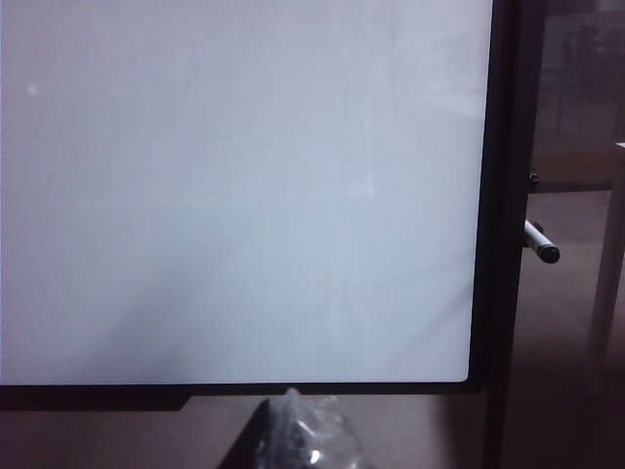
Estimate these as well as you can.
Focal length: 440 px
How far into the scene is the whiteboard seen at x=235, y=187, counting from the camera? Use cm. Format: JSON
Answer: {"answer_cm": 41.9}
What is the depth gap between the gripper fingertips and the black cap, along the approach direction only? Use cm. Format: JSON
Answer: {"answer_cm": 25.1}
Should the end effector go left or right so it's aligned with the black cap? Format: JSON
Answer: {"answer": "right"}
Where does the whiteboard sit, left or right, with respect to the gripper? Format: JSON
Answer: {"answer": "left"}
